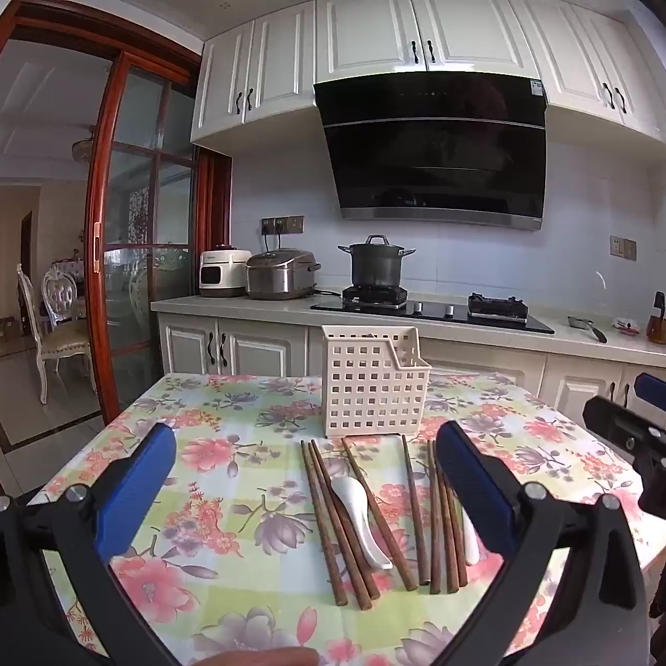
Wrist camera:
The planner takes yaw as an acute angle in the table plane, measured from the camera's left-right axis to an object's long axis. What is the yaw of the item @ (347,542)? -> ~76 degrees
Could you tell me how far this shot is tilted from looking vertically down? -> ~78 degrees
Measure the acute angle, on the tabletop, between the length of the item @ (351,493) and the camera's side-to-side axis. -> ~72 degrees
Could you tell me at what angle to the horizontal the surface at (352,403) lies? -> ~87 degrees
